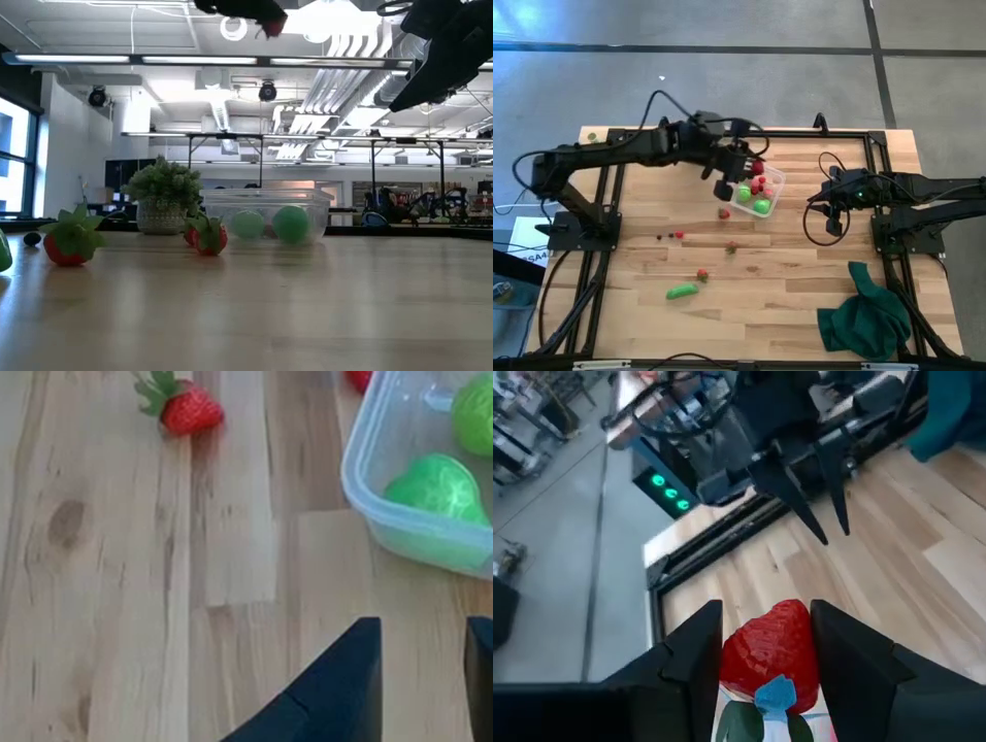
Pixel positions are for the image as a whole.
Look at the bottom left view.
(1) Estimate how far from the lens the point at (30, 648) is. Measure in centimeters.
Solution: 30.0 centimeters
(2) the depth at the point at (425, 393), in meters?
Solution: 0.345 meters
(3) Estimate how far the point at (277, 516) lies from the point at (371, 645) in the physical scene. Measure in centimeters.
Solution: 23.0 centimeters
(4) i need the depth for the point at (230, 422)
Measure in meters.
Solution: 0.350 meters
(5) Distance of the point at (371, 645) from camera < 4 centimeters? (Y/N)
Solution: N
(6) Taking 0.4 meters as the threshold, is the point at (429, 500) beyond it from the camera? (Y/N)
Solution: N
